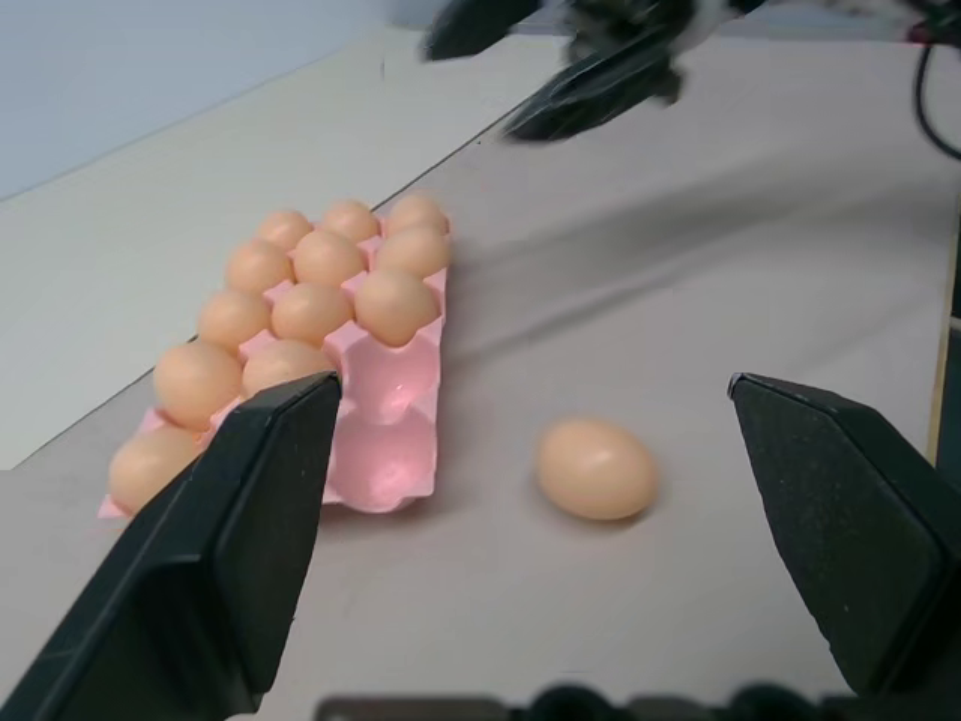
To pick up the egg seen at (595, 469), how wide is it across? 0.04 m
What distance separates the egg seen at (595, 469) from the camera? 0.22 m
